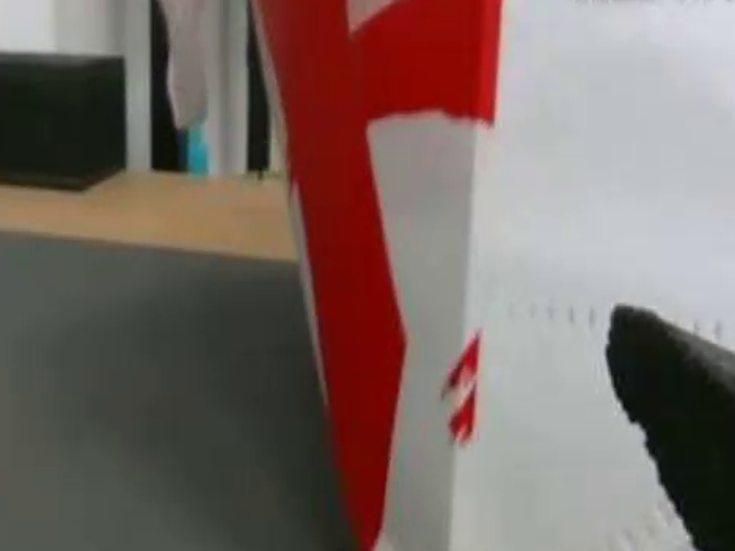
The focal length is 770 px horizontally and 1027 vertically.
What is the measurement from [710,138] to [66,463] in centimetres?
25.4

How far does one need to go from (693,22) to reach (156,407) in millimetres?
262

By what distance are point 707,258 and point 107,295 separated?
385mm

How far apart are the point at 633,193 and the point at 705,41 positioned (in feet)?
0.10

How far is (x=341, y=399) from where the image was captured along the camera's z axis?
0.25 metres

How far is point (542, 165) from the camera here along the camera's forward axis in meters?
0.20

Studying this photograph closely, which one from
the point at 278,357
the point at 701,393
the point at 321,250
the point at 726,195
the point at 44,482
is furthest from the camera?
the point at 278,357

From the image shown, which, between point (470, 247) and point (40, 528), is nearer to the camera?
point (470, 247)

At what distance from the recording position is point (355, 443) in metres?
0.24

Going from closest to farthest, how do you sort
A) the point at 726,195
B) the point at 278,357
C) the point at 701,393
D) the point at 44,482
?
the point at 701,393 → the point at 726,195 → the point at 44,482 → the point at 278,357

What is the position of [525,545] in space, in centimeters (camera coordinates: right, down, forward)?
(4.0, 5.3, 20.6)

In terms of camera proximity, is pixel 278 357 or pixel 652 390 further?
pixel 278 357

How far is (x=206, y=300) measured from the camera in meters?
0.50

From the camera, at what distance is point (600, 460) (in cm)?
20.4

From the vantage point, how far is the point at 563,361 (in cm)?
20.3

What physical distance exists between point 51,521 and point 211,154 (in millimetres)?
805

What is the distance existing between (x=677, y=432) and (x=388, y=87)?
0.386 ft

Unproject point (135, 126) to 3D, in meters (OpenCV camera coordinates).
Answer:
(-0.317, -0.151, 1.020)

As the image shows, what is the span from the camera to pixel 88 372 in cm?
39.2

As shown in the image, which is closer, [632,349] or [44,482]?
[632,349]

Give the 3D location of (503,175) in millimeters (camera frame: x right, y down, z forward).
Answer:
(32, -18, 200)

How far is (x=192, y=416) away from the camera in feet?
1.18

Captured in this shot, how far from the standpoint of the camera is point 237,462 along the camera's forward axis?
1.076 feet
